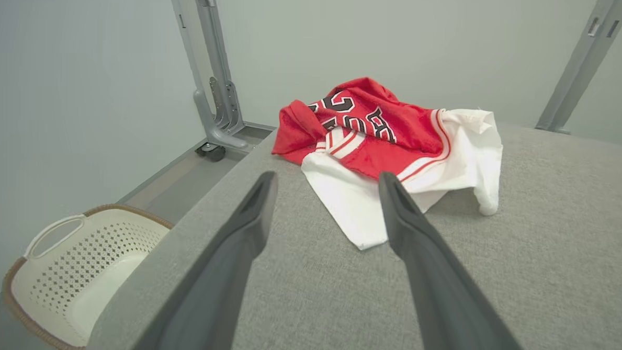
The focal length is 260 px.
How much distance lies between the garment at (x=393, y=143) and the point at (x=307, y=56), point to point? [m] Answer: ~0.596 meters
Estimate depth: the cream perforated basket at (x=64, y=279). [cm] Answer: I'd say 52.1 centimeters.
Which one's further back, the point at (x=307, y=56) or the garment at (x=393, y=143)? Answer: Farther: the point at (x=307, y=56)
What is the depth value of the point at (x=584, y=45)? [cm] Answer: It's roughly 50.0 centimeters from the lens.
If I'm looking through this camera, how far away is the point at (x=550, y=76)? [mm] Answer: 560 millimeters, roughly.
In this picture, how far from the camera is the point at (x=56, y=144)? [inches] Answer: About 21.2 inches from the camera.
